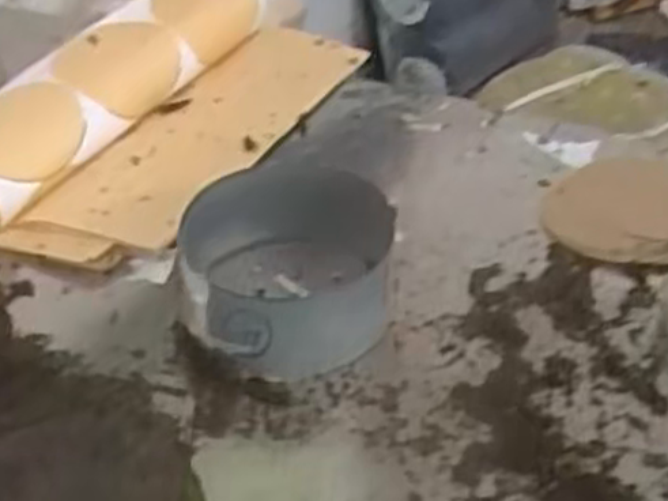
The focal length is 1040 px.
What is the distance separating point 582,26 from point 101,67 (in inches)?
68.36

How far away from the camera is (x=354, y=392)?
2.780 feet

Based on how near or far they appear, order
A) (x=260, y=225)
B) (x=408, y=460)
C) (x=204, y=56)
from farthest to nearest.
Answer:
(x=204, y=56)
(x=260, y=225)
(x=408, y=460)

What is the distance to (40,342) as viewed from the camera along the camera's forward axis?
35.67 inches

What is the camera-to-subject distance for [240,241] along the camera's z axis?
3.205ft

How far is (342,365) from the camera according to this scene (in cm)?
86.5

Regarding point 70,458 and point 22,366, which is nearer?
point 70,458

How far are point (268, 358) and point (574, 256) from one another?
0.311 meters

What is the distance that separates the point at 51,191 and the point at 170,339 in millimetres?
259

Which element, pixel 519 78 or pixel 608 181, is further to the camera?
pixel 519 78

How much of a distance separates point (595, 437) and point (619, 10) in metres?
2.005

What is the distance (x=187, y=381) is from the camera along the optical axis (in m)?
0.862

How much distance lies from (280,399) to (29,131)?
483mm

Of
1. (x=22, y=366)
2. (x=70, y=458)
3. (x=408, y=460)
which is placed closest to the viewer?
(x=70, y=458)

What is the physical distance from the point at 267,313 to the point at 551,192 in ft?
1.188

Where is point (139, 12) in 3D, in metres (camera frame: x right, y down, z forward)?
(-0.233, -0.284, 1.245)

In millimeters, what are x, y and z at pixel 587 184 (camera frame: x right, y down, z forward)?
(253, -66, 1035)

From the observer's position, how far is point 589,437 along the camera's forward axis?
0.799 m

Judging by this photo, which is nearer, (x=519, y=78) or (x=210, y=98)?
(x=210, y=98)

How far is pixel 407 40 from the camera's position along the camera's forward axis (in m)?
2.223

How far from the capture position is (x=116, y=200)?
1.023 m

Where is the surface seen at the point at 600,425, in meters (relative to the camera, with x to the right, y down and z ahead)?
(0.208, 0.136, 0.807)

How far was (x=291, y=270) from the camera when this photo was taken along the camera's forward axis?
37.94 inches
